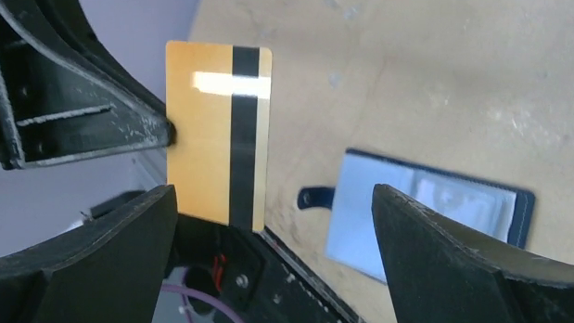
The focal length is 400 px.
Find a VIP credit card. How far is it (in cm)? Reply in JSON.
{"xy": [219, 78], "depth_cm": 18.1}
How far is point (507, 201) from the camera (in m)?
0.272
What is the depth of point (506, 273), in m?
0.066
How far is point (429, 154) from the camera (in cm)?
32.4
